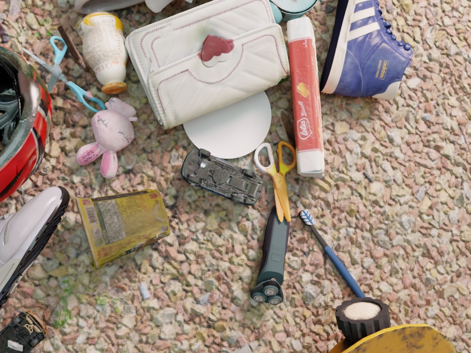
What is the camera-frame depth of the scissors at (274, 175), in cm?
66.0
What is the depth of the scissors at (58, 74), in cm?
62.4
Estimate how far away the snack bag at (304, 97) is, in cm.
65.7
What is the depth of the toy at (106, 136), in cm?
63.2
